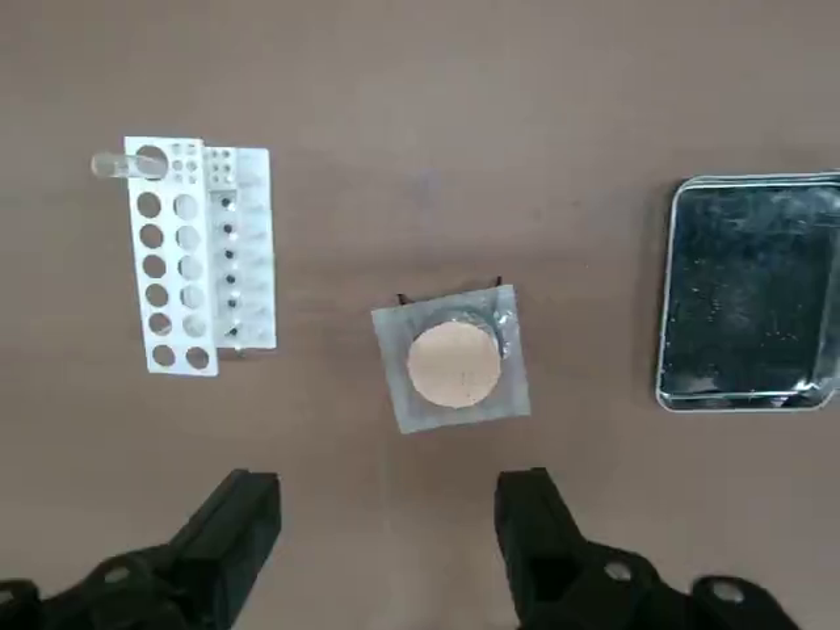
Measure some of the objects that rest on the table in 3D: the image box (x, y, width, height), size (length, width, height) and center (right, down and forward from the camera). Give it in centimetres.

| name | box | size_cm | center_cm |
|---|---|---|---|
| white test tube rack | [92, 136, 185, 241] | [22.0, 10.2, 14.8] | [-21.4, -5.3, 49.3] |

